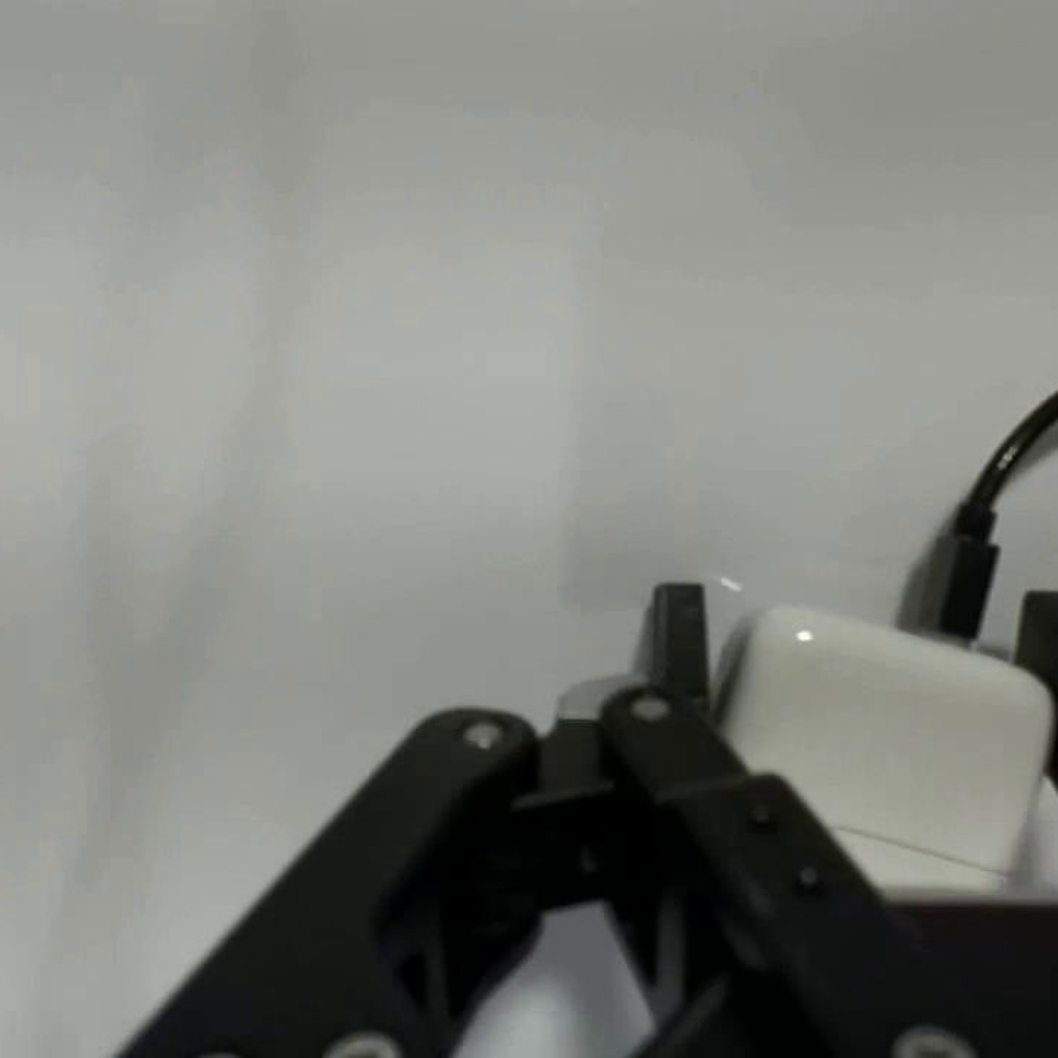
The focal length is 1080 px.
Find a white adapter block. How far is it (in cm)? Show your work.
Position in the image: (900, 725)
Edges: (725, 715), (1033, 797)
Span in pixels = √((1033 − 725)² + (797 − 715)²) = 319 px
True span ≈ 4.4 cm
Depth = focal length × true span / span in pixels = 1080 × 4.4 / 319 = 14.9 cm
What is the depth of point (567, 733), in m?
0.128
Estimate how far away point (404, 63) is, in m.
0.155
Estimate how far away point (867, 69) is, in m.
0.170
